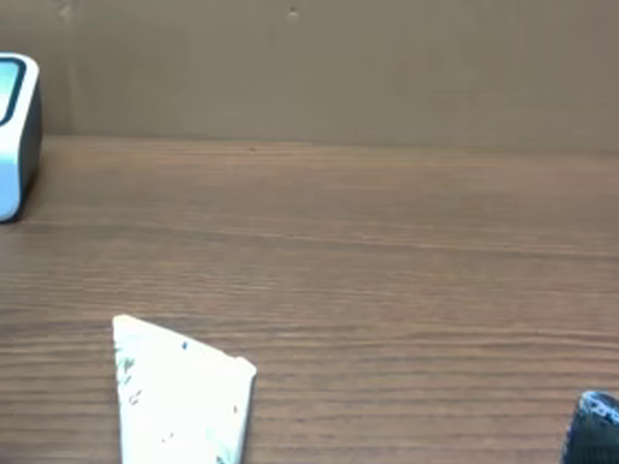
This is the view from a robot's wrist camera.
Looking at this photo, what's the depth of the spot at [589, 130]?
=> Roughly 64.9 cm.
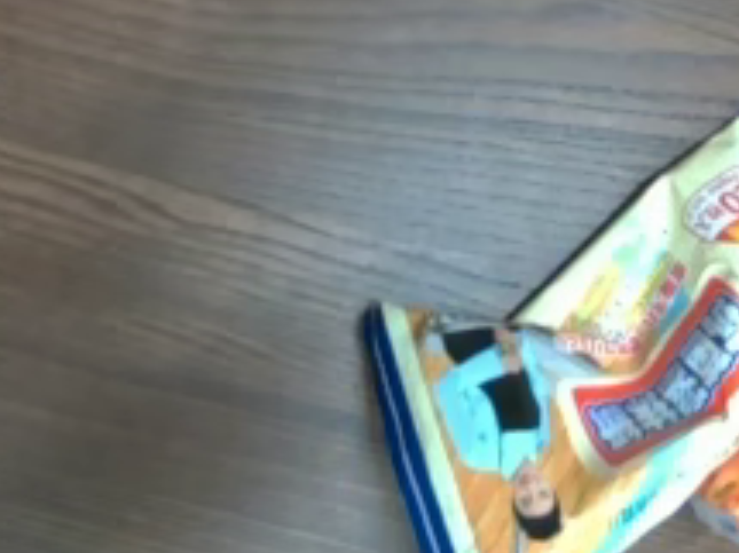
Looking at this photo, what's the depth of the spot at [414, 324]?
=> Roughly 43.0 cm.
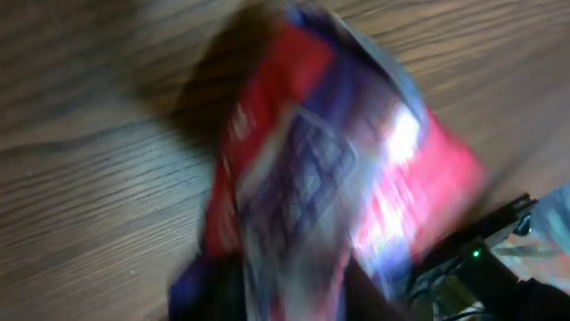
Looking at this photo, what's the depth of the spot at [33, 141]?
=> Roughly 12.0 cm.
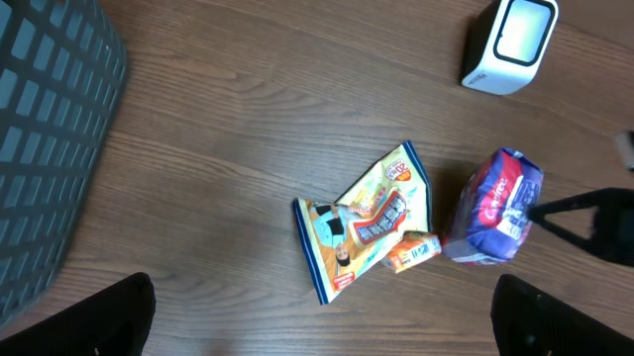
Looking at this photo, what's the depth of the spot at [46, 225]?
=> Roughly 33.1 cm.
